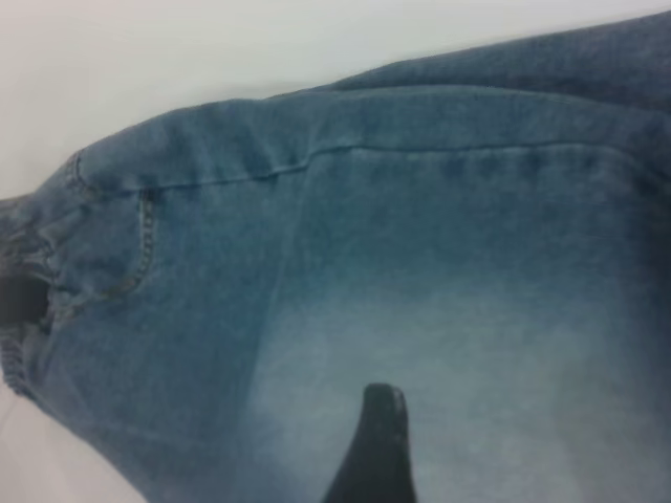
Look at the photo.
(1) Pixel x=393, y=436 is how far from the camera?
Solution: 10.3 centimeters
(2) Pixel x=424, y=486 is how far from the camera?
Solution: 25.8 centimeters
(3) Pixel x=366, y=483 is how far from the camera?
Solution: 9.0 centimeters
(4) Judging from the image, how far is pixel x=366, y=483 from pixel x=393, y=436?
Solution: 1.4 centimeters
